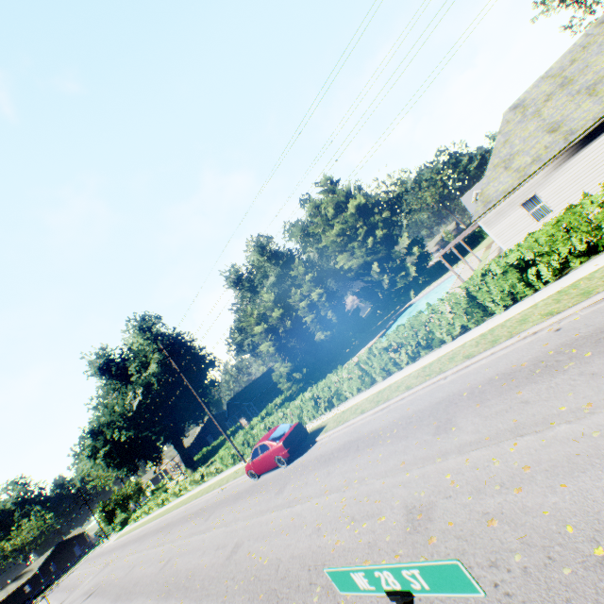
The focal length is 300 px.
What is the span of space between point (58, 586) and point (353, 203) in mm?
78284

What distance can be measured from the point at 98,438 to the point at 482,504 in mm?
48199

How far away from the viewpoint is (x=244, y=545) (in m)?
10.1

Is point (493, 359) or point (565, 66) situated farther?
point (565, 66)

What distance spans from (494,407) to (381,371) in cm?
859

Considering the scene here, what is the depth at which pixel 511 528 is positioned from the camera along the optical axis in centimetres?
417

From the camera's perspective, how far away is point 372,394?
48.3ft

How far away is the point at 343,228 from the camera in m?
48.1

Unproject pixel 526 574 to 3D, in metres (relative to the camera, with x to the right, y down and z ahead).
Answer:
(2.65, 3.21, 3.56)

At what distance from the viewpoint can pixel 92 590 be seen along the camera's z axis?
24.0 metres

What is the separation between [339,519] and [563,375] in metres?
6.00

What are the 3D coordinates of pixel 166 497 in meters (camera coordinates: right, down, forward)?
(-17.78, 25.71, 39.66)

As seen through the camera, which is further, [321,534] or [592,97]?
[592,97]

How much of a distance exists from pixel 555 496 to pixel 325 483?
7.17 m

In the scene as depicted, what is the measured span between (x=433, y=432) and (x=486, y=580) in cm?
415

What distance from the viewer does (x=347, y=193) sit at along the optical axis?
4875 centimetres

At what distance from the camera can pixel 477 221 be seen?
18875 mm

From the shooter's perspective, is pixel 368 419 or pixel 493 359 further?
pixel 368 419

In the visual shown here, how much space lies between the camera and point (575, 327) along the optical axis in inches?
291

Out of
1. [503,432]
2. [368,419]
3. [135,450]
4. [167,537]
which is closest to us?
[503,432]

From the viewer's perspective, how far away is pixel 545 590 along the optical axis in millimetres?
3305

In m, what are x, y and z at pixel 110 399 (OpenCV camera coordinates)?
(-27.86, 14.24, 44.03)

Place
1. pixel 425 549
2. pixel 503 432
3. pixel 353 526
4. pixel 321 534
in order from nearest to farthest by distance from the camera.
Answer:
1. pixel 425 549
2. pixel 503 432
3. pixel 353 526
4. pixel 321 534
